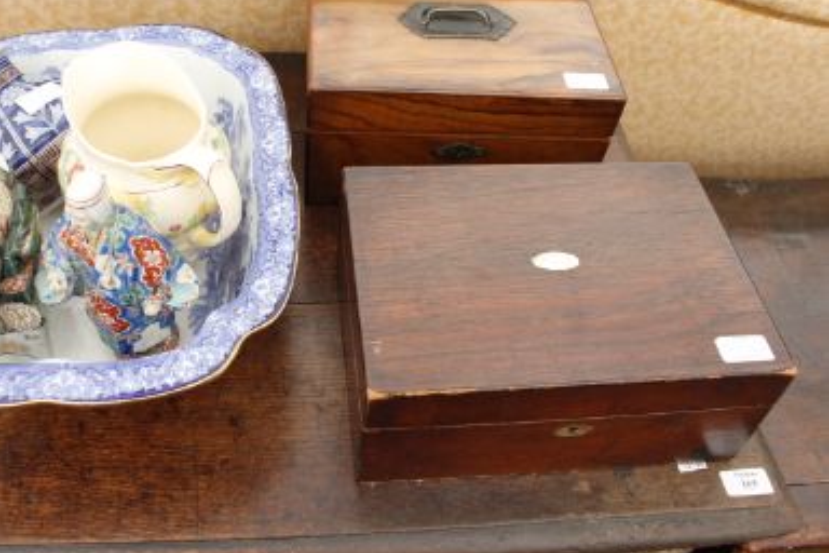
### How far is the jug handle at (219, 193) from me, looking through this camera? Answer in centimeters.
81.9

### What's the range from the camera to the brass inset handle on box at (456, 20)? Answer in centimeters.
101.5

### How far apart, point to point, are the white ceramic jug at (152, 178) and the small white label at (743, 348)? Answer in centimeters.
41.4

### camera to the rosewood jewellery box at (545, 322) distance pls
Answer in centimeters.
81.2

